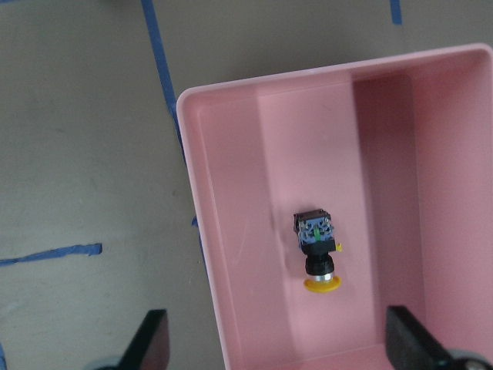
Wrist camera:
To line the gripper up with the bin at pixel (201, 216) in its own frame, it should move 0.048 metres left and 0.024 metres up.
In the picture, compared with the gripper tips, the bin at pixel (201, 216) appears higher.
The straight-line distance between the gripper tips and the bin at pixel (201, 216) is 0.123 metres.
